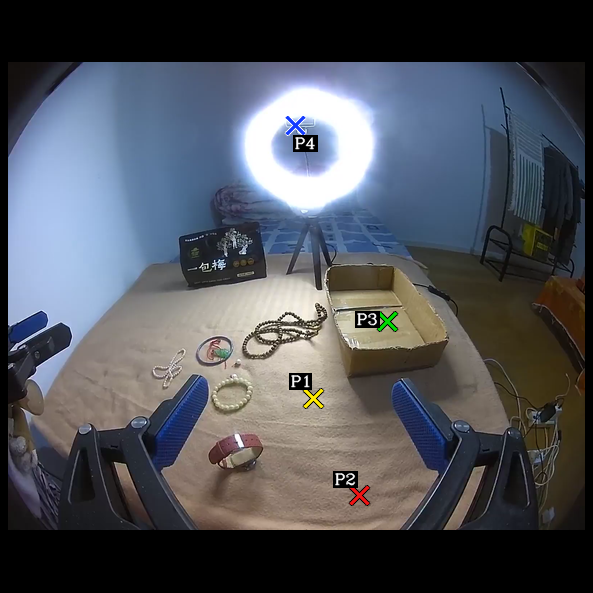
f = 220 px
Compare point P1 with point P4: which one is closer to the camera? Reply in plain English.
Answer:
When point P1 and point P4 are compared by distance to the camera, the closer is point P1.
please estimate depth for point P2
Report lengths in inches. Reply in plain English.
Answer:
In camera coordinates, point P2 has a depth of 7.1 in.
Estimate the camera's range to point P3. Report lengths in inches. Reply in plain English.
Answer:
In this image, the depth of point P3 is roughly 16.2 in.
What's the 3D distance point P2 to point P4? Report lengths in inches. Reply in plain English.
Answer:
The estimated distance from point P4 to point P2 is 25.5 in.
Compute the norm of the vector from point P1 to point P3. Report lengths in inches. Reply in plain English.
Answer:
Point P1 and point P3 sit about 8.5 in from each other.
